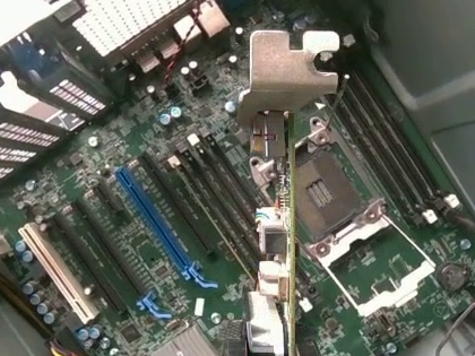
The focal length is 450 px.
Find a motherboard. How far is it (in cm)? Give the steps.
Location: (137, 231)
Edges: (74, 337), (405, 113)
Size in pixels = sqrt((405 - 74)**2 + (337 - 113)**2) = 400 px
Physical size ~ 30.7 cm
Distance from the camera = focal length * physical size / size in pixels = 450 * 30.7 / 400 = 34.5 cm
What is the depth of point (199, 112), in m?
0.339
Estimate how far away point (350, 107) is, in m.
0.341
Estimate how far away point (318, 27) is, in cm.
34.0
